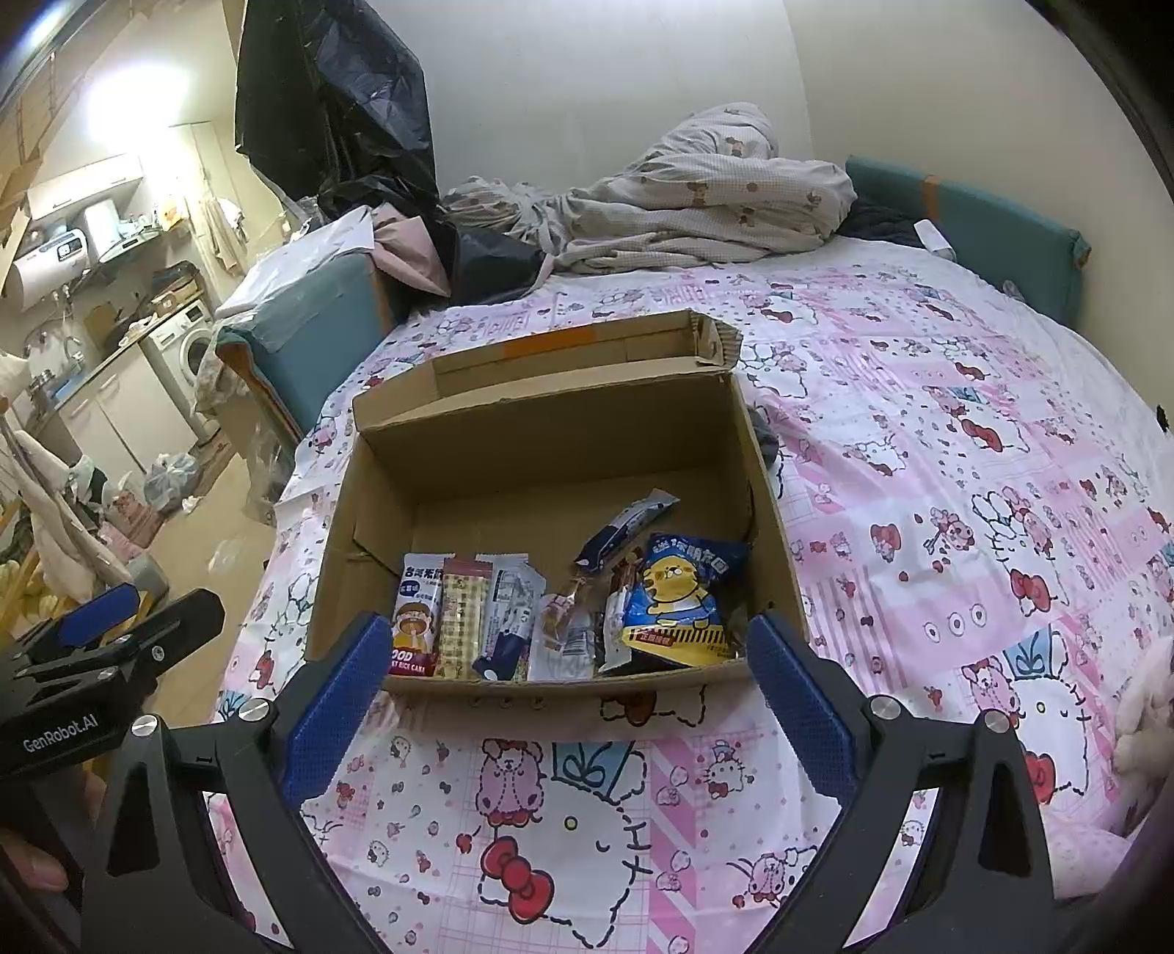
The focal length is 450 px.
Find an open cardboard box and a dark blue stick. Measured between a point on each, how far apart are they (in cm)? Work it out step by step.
Open cardboard box: pixel (544, 441), depth ≈ 33.6 cm
Dark blue stick: pixel (624, 525), depth ≈ 32.5 cm
Offset in the image plane ≈ 8.5 cm
Depth offset = 33.6 − 32.5 = 1.1 cm
Straight-line distance = √(offset in the image plane² + depth offset²) = √(8.5² + 1.1²) = 8.6 cm
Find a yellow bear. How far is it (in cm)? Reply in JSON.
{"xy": [679, 599], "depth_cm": 26.7}
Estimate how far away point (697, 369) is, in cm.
29.0
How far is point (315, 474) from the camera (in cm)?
54.7
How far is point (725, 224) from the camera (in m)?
0.835
